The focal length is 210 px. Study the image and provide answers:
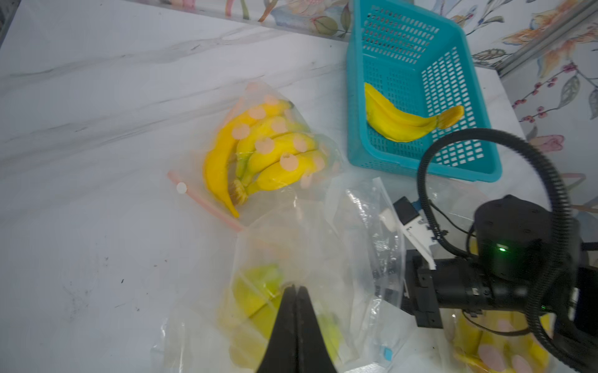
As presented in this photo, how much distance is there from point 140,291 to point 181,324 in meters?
0.065

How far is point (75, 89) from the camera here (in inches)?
12.43

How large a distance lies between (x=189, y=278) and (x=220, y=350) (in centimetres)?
9.4

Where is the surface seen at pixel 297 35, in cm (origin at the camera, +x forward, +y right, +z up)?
(46.5, 0.4, 30.5)

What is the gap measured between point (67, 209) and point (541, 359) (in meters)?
0.626

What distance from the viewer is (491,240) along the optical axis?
0.208 metres

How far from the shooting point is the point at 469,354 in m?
0.282

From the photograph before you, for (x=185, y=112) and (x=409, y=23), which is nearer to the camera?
(x=185, y=112)

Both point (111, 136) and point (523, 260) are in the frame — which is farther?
point (111, 136)

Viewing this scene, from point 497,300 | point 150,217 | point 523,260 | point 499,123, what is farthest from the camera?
point 499,123

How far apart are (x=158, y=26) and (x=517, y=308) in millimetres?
644

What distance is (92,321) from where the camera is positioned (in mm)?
245

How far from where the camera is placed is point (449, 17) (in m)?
0.510

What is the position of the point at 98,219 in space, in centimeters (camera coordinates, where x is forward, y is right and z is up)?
(27.5, -25.9, -4.7)

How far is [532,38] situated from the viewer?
0.587 m

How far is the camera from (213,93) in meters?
0.370

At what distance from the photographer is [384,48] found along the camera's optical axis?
0.487 meters
